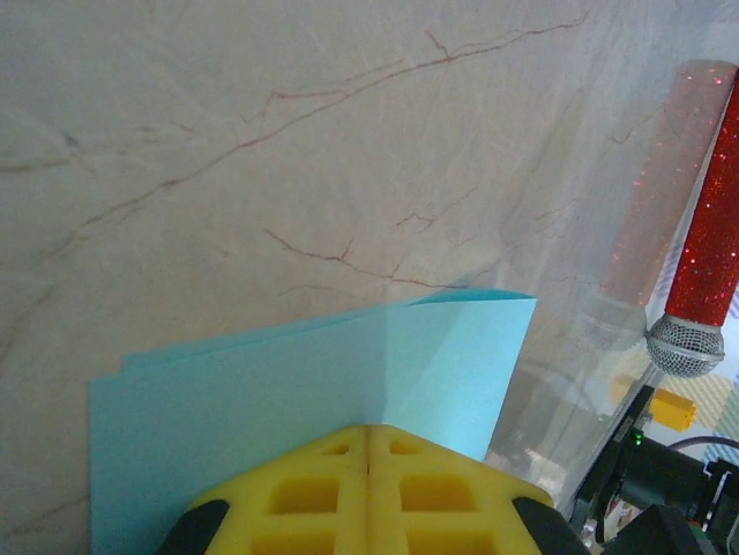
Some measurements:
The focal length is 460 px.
camera depth of point <711, 420> (inches): 25.3
proximity winner point <557, 334> vs point <310, 221>: point <310, 221>
point <37, 88> range from camera (inches): 1.5
